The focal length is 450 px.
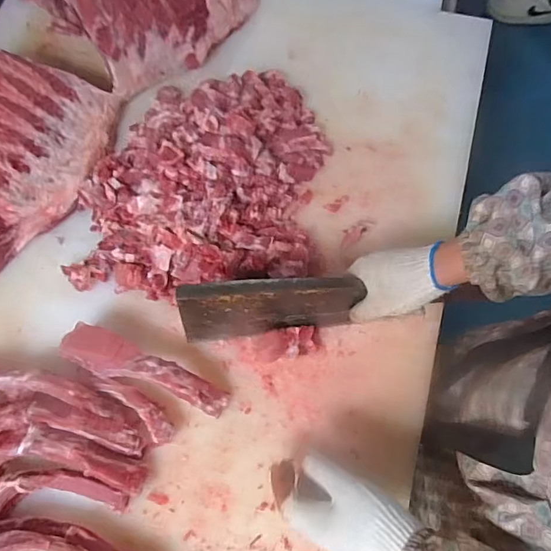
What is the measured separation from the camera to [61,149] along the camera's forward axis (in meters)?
0.66

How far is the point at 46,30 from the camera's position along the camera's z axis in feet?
2.63

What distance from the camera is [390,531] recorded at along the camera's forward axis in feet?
1.30

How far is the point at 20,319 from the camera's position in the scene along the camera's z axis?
625 millimetres

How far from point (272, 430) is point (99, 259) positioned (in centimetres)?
33.1

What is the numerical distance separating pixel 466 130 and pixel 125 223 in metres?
0.52

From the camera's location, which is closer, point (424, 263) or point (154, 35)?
point (424, 263)

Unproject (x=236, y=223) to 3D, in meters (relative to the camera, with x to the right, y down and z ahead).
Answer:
(-0.053, -0.066, 0.620)

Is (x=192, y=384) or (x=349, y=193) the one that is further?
(x=349, y=193)

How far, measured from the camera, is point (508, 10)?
184.7 cm

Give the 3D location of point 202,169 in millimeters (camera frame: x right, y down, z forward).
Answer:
(-100, -139, 632)

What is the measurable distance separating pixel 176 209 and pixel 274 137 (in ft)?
0.58

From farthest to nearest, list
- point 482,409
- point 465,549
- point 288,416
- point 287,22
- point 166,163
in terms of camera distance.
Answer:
point 287,22 → point 166,163 → point 288,416 → point 482,409 → point 465,549

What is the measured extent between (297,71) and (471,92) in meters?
0.27

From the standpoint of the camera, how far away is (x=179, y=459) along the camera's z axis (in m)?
0.56

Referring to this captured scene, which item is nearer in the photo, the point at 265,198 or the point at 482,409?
the point at 482,409

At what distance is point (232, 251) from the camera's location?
58.9 centimetres

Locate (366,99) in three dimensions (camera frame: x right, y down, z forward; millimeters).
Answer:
(139, -266, 742)

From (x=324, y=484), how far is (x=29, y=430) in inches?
13.27

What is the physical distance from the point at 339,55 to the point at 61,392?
2.126ft

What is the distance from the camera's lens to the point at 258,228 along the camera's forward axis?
63.6 centimetres

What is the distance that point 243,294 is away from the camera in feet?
1.66

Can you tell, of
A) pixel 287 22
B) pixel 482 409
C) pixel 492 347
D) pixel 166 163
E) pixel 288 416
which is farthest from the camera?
pixel 287 22
